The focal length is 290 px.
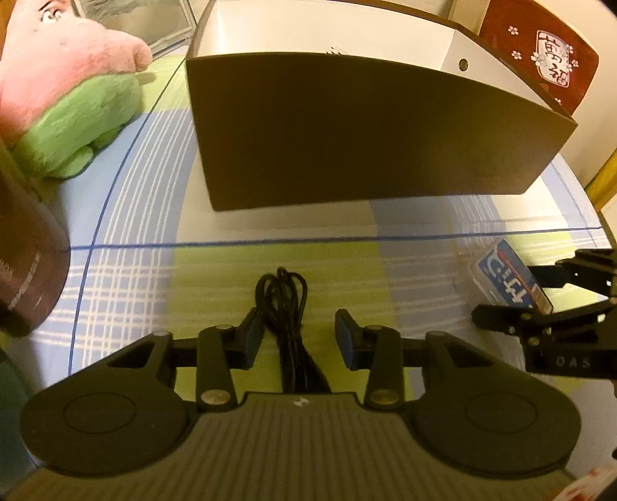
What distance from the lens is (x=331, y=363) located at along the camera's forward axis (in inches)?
6.21

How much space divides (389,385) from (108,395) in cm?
7.1

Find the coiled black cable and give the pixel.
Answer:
(287, 308)

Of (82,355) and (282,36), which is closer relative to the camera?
(82,355)

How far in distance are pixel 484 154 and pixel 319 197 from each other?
0.468ft

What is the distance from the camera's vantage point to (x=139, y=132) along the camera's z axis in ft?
0.796

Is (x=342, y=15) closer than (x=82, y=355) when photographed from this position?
No

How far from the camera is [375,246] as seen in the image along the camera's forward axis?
20.4 cm

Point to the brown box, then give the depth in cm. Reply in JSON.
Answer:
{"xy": [366, 131], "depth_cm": 16.0}

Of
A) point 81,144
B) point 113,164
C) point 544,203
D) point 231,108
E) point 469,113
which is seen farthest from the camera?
point 544,203

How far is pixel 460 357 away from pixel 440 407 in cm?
3.2

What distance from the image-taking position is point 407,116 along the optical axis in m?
0.151

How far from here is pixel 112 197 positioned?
20.1 cm

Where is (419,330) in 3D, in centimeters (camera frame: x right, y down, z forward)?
(7.8, 5.7, 17.4)

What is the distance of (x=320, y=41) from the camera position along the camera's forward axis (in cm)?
30.2

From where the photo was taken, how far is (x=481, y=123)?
16.0cm

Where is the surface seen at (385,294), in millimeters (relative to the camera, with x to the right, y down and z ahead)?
(56, 33, 185)

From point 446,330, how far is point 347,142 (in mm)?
142

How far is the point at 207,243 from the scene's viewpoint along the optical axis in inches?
7.49
